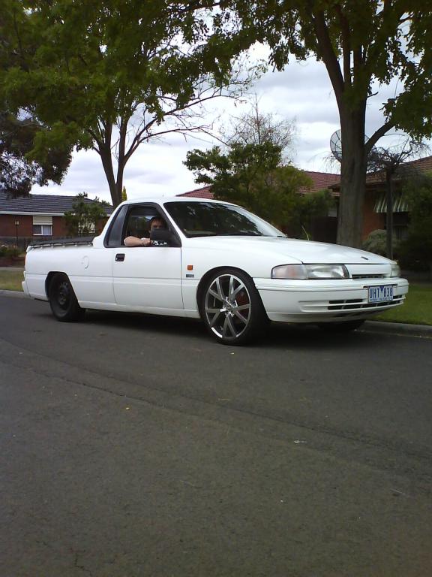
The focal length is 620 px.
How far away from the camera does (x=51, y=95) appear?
1370 centimetres

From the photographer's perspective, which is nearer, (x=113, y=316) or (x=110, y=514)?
(x=110, y=514)

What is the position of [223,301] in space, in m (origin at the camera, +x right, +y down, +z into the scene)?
(0.07, 0.13, 6.21)

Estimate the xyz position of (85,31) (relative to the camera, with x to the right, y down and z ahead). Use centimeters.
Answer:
(-238, -470, 1127)

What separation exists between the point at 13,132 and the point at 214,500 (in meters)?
22.1

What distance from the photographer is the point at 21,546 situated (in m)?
2.37

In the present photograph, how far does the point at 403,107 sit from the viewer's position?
913 cm

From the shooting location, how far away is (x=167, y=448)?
3.38 meters

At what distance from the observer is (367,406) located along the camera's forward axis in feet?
13.5

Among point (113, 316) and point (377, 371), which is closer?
point (377, 371)

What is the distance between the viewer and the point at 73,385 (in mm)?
4812

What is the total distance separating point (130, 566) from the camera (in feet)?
7.32

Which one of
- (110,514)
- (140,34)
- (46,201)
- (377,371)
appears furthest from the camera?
(46,201)

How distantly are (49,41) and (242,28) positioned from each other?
4.26 meters

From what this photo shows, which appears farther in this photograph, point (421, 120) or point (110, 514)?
point (421, 120)

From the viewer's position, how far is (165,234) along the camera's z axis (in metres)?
6.88

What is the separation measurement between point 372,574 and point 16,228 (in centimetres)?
4727

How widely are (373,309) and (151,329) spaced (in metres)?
2.82

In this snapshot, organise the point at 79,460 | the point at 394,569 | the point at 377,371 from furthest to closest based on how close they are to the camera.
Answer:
the point at 377,371 → the point at 79,460 → the point at 394,569

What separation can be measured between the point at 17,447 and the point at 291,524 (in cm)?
169

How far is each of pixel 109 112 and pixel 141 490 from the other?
39.1 ft

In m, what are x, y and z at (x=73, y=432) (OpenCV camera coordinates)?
(-0.85, 0.86, 3.67)

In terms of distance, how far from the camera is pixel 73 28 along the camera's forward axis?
10.8m
